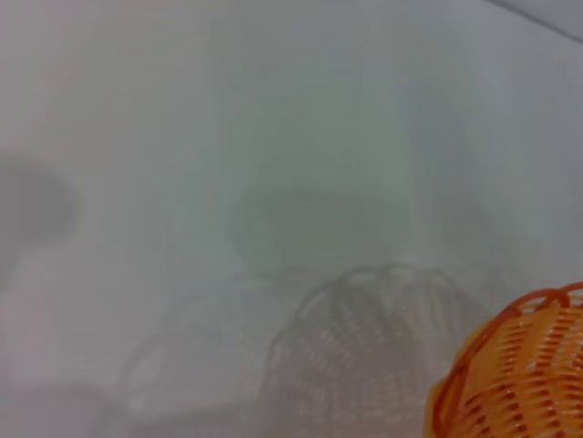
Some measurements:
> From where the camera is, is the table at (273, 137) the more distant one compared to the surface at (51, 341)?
Yes
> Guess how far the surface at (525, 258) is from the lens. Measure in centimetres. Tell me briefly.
Measured from the camera, the surface at (525, 258) is 38.2 centimetres away.
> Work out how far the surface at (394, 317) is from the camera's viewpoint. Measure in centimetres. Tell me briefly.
The surface at (394, 317) has a depth from the camera of 29.5 centimetres.
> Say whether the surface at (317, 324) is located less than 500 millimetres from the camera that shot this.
Yes
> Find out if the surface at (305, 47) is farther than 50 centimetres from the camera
No
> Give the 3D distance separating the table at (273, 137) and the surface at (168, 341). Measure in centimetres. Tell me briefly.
As the crow flies, the table at (273, 137) to the surface at (168, 341) is 11.6 centimetres.
